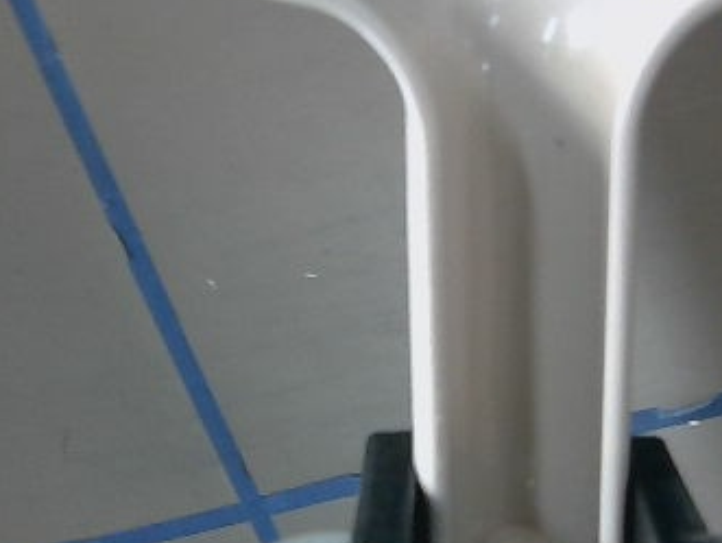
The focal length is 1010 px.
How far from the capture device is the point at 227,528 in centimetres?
41.4

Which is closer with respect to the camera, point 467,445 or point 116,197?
point 467,445

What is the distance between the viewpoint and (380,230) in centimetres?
35.5

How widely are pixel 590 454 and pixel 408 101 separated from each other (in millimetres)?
56

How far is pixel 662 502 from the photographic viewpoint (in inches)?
5.07

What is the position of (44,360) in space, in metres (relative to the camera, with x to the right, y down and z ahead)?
(-0.123, 0.035, 0.405)

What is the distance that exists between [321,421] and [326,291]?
0.177 ft

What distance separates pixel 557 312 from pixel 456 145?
2.7 cm

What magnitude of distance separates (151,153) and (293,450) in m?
0.125

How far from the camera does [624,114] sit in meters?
0.133

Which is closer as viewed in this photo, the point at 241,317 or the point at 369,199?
the point at 369,199

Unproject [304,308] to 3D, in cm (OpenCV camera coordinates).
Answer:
(-2.1, 1.4, 37.3)

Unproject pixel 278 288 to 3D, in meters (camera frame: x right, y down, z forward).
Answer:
(-0.030, 0.006, 0.372)

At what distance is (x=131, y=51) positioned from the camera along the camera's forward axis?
351 mm

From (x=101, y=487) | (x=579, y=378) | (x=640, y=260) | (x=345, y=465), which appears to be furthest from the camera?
(x=101, y=487)

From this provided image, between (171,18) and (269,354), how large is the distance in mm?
126

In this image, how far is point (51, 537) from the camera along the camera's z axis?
1.427ft

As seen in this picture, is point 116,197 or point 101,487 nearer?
point 116,197

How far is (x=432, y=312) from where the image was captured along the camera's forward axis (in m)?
0.141

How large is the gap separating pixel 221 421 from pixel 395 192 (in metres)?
0.118

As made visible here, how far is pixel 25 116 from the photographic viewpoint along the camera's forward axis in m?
0.369

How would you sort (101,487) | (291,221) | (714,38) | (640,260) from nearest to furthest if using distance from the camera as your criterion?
(714,38) < (640,260) < (291,221) < (101,487)

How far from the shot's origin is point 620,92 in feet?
0.445
